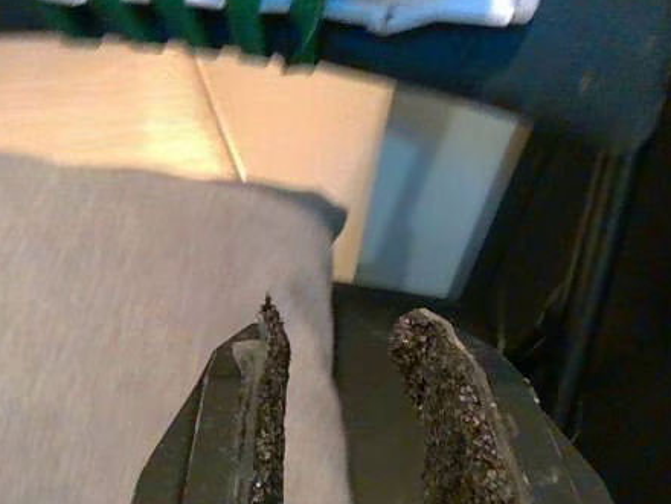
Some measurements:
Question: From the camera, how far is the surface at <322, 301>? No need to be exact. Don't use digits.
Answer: thirty-eight centimetres

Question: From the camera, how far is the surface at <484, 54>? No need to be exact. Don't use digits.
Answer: twenty-eight centimetres

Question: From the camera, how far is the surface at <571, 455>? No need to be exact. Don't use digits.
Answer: eight centimetres

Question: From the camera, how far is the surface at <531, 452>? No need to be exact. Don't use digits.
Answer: eight centimetres

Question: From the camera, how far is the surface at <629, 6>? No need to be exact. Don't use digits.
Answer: twenty-eight centimetres

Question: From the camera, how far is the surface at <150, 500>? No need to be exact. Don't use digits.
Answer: seven centimetres

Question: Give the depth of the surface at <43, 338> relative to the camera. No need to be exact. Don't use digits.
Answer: twenty-nine centimetres

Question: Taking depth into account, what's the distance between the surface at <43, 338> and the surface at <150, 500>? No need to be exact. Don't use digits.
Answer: twenty-five centimetres

